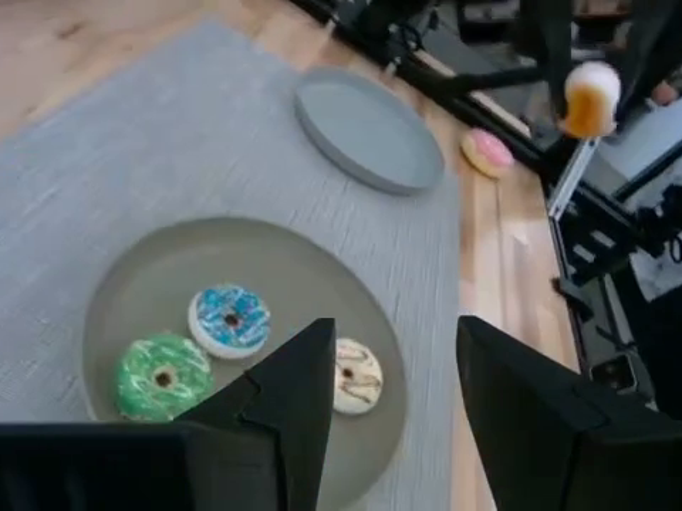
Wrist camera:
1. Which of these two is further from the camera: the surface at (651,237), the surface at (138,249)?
the surface at (651,237)
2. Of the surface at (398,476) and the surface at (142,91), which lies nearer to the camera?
the surface at (398,476)
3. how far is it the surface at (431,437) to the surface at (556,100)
23.8 centimetres
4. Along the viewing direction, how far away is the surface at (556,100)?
26.6 centimetres
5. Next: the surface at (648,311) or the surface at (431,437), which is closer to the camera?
the surface at (431,437)
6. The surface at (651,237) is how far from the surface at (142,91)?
83.4 centimetres
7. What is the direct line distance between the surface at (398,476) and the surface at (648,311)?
243.2 centimetres
